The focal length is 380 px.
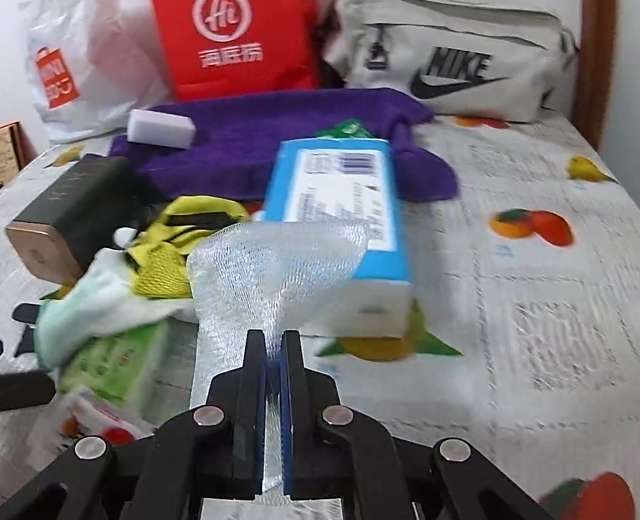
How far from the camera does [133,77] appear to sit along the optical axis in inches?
19.03

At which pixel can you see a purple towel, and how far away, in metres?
[265, 135], 0.450 metres

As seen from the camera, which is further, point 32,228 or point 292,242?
point 32,228

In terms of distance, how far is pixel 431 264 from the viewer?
0.274m

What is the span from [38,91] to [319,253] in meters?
0.635

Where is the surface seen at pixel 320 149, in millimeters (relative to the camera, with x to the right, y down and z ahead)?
(1, -86, 287)

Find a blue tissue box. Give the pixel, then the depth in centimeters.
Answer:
[338, 208], 23.2 centimeters

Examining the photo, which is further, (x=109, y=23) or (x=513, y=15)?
(x=109, y=23)

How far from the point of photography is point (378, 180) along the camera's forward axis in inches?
10.00

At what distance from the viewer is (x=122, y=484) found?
0.190 ft

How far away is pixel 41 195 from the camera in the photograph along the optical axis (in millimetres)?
278

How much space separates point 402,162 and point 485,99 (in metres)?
0.241

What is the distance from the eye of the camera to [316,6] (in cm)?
48.9

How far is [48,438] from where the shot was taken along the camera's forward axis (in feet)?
0.564

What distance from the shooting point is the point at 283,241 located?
0.140 meters

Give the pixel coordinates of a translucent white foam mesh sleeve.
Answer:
(277, 269)

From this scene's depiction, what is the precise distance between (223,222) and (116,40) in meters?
0.419

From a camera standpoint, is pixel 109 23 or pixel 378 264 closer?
pixel 378 264

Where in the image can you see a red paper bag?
(234, 18)

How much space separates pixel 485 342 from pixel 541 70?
41.8 centimetres

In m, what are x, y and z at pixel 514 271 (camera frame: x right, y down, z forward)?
(0.149, 0.010, 0.261)
